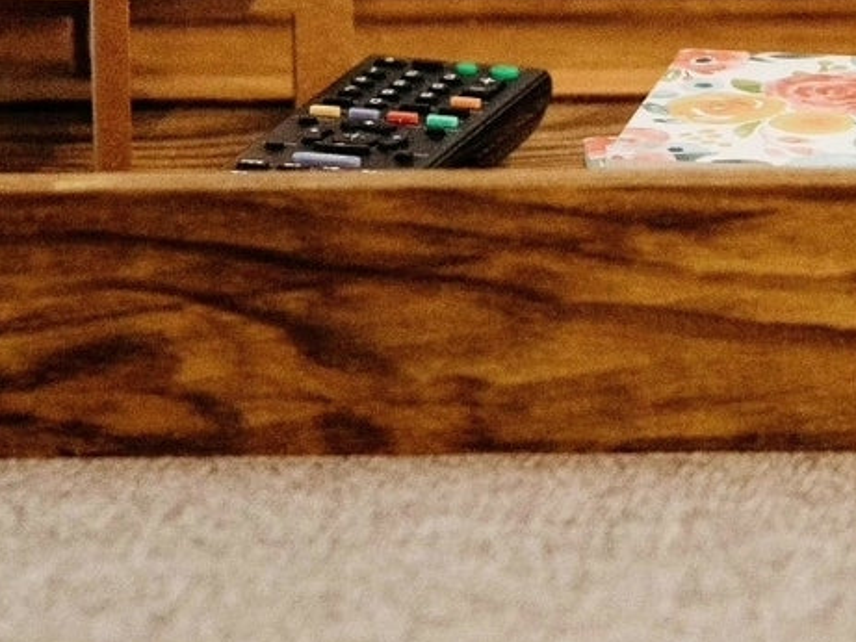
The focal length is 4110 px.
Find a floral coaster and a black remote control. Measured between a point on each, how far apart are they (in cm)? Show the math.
Floral coaster: at (842, 114), depth ≈ 93.8 cm
Black remote control: at (405, 117), depth ≈ 93.8 cm
Offset across the image ≈ 10.0 cm
Depth offset = 93.8 - 93.8 = 0.0 cm
Distance = sqrt(offset across the image^2 + depth offset^2) = sqrt(10.0^2 + 0.0^2) = 10.0 cm
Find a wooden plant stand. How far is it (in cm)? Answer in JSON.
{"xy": [95, 23], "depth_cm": 95.5}
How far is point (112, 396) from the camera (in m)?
0.863
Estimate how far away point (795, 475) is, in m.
0.857
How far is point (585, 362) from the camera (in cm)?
86.0
